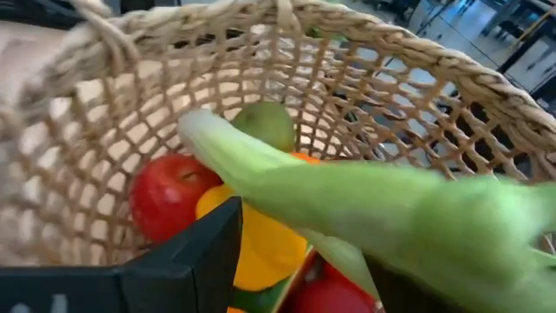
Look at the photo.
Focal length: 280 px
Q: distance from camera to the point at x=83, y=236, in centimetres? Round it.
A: Somewhere near 20 cm.
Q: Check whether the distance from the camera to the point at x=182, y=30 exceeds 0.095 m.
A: Yes.
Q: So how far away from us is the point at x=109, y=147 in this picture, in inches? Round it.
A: 9 in or so.
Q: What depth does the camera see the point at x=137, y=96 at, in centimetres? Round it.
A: That's 21 cm.
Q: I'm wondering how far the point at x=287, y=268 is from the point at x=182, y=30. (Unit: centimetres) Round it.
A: Looks like 17 cm.
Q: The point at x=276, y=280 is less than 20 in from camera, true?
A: Yes.
